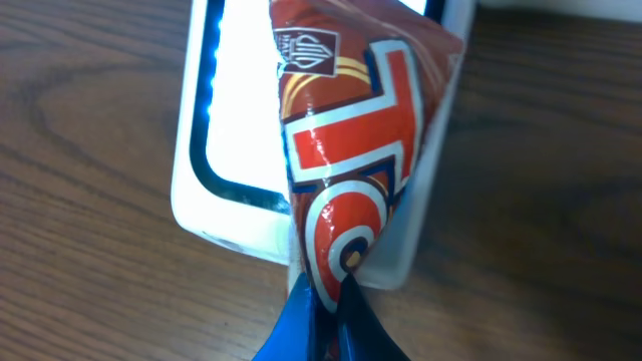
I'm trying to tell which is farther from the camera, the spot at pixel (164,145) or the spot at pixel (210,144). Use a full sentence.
From the camera's viewpoint, the farther of the spot at pixel (164,145) and the spot at pixel (210,144) is the spot at pixel (164,145).
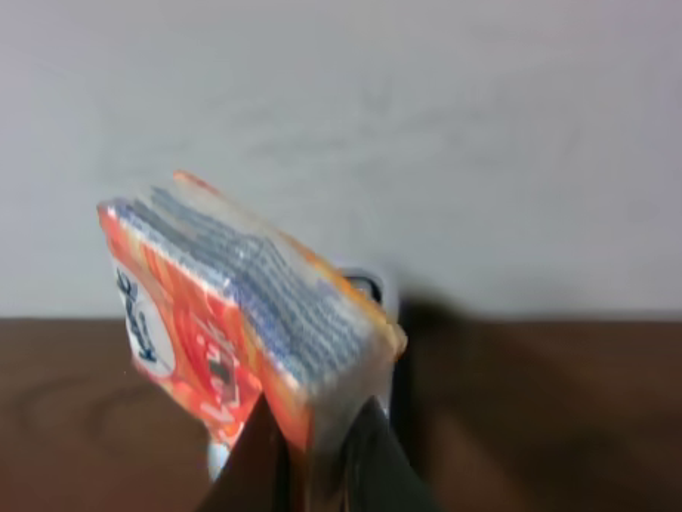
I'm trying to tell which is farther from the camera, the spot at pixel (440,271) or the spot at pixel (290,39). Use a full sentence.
From the camera's viewpoint, the farther of the spot at pixel (440,271) and the spot at pixel (290,39) is the spot at pixel (440,271).
